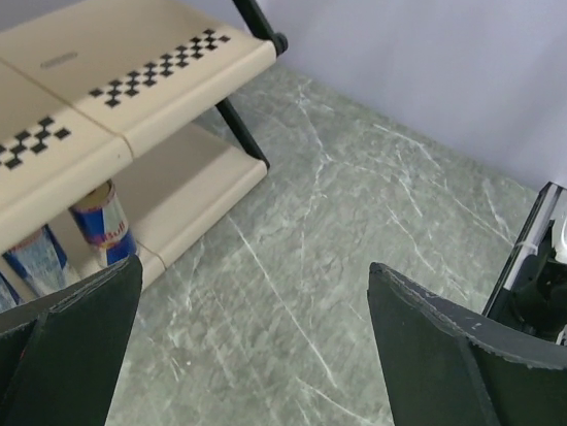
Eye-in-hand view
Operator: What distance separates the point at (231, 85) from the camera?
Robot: approximately 0.451 m
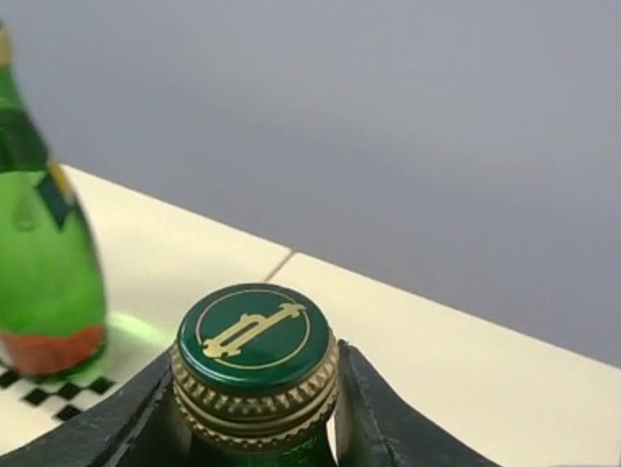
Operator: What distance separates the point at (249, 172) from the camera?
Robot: approximately 0.600 m
